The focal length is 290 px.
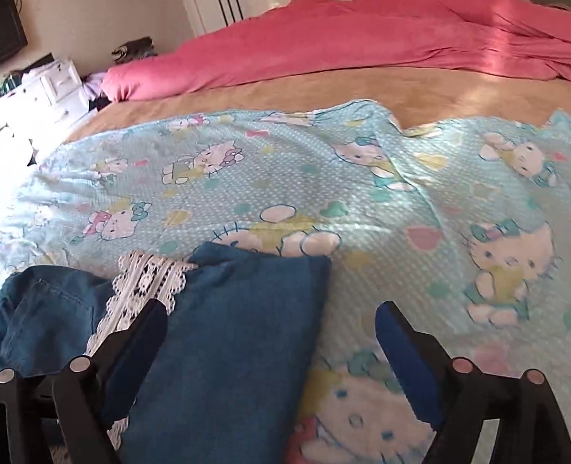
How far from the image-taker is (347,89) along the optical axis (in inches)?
19.49

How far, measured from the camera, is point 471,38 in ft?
1.744

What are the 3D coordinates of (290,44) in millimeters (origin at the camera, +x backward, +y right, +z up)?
(-603, 17, 449)

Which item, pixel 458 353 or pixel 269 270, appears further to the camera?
pixel 269 270

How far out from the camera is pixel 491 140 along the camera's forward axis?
28.8 cm

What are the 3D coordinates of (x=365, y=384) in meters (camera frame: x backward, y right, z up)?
(-0.153, 0.048, -0.090)

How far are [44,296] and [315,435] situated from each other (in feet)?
0.930

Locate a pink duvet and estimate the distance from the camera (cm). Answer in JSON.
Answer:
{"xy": [370, 37], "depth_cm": 56.0}

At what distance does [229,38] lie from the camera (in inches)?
27.24

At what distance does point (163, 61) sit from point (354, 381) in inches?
35.53

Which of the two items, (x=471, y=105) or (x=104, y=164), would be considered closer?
(x=471, y=105)

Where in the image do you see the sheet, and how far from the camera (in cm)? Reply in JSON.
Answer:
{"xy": [370, 180], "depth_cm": 29.6}

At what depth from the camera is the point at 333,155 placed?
334 millimetres

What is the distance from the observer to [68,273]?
0.817 feet

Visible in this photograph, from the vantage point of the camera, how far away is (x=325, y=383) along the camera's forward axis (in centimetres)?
15.9

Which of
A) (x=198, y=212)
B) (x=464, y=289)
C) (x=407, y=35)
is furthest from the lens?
(x=407, y=35)

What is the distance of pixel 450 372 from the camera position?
2.62 inches

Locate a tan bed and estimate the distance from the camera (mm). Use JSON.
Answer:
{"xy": [322, 94], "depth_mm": 493}

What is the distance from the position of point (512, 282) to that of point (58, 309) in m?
0.404

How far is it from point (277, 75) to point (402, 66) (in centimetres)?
30.2

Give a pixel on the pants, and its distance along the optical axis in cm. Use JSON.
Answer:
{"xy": [236, 342], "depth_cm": 18.2}
